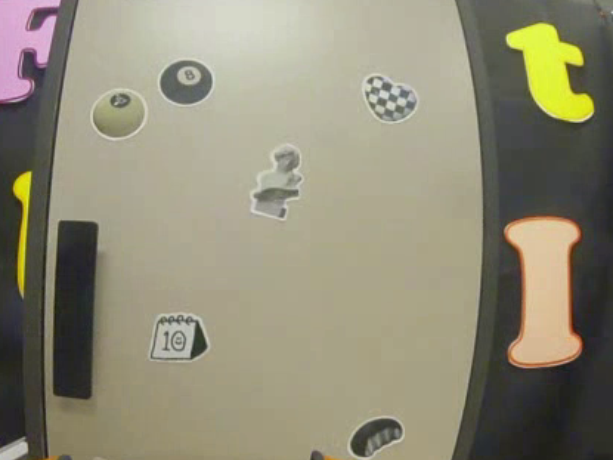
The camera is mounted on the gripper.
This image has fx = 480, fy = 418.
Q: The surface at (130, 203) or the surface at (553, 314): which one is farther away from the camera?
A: the surface at (553, 314)
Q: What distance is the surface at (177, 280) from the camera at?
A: about 0.346 metres
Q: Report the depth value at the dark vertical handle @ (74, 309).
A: about 0.317 metres
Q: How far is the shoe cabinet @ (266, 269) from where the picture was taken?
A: about 0.360 metres
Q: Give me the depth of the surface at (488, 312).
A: about 0.396 metres
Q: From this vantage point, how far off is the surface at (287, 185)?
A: about 0.368 metres
